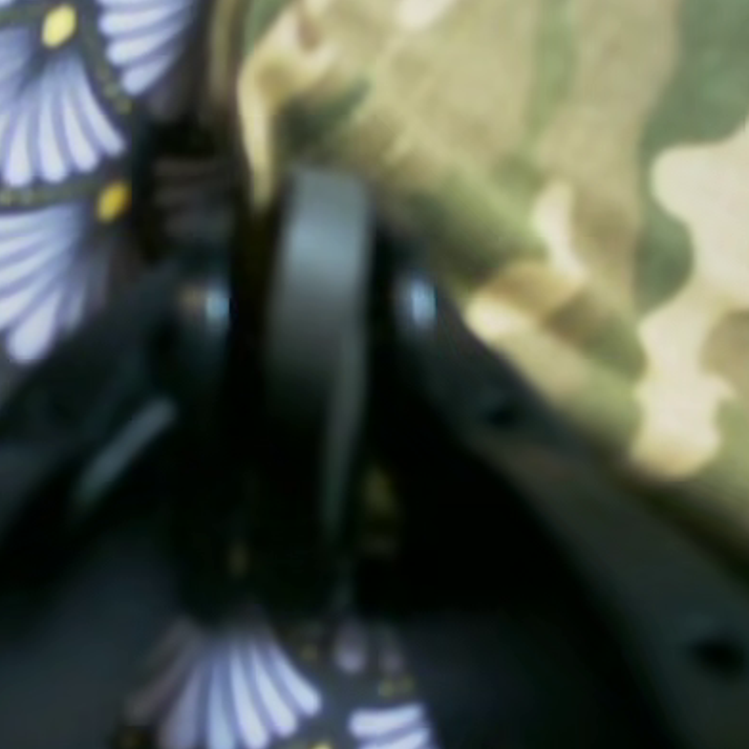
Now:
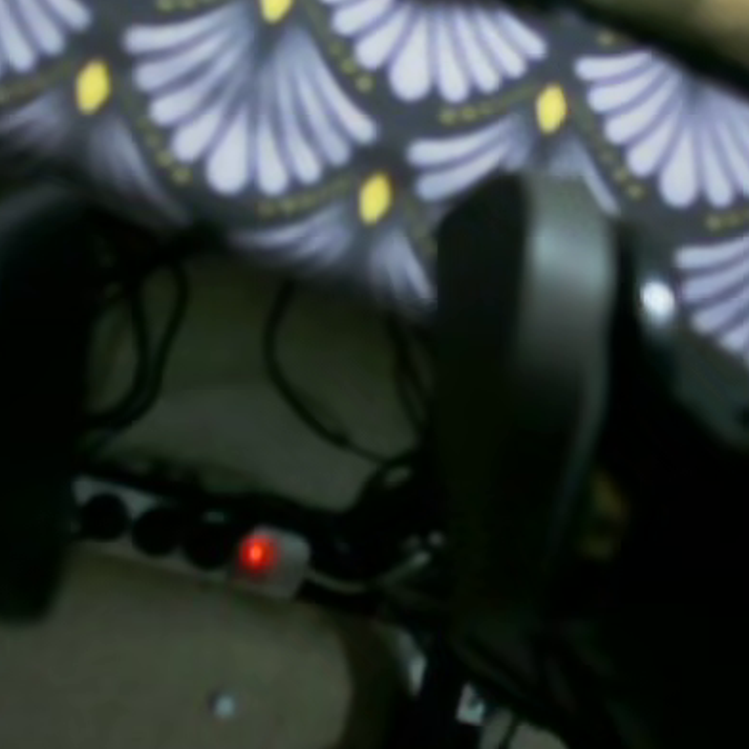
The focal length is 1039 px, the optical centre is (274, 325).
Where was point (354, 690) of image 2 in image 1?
out of view
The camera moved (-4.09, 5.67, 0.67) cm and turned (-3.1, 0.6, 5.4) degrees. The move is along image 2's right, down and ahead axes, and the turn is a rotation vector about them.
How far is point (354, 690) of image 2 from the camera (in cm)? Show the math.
In image 1: out of view, so can't triangulate
Estimated depth ≈ 90.6 cm
